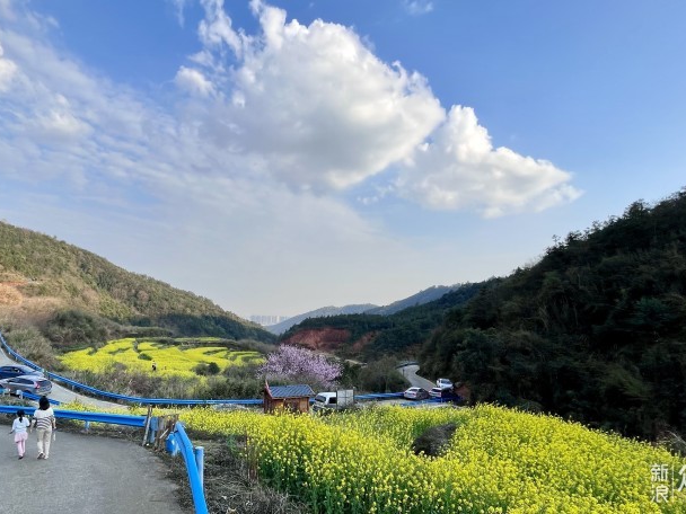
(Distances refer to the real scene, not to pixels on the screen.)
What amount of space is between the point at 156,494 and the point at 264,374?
32739 mm

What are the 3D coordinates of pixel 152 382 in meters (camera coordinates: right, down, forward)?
(-14.10, 9.36, 32.25)

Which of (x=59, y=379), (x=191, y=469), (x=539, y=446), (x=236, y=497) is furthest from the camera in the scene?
(x=59, y=379)

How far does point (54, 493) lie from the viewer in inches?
273

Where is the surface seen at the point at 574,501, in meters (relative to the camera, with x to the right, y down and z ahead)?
(3.90, 4.11, 7.29)

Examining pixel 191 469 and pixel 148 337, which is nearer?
pixel 191 469

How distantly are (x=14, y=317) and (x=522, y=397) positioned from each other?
59.5 metres

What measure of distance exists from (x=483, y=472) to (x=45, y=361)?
4373cm

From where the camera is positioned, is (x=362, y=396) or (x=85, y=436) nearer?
(x=85, y=436)

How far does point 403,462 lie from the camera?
300 inches

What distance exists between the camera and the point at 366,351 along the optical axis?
77.2 meters

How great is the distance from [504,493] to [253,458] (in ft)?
14.1

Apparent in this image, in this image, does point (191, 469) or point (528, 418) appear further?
point (528, 418)

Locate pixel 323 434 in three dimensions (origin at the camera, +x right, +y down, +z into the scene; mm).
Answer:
(-406, 3677, 8968)

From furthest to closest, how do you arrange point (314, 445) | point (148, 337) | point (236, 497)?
point (148, 337) > point (314, 445) > point (236, 497)

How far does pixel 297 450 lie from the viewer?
7805mm

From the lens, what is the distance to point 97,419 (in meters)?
11.5

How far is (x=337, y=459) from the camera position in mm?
7416

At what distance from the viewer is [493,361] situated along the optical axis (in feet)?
105

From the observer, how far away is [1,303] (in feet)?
210

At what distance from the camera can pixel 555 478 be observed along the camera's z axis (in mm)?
8774

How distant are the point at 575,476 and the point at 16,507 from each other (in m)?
9.89

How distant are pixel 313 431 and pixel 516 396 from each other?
24.7 m
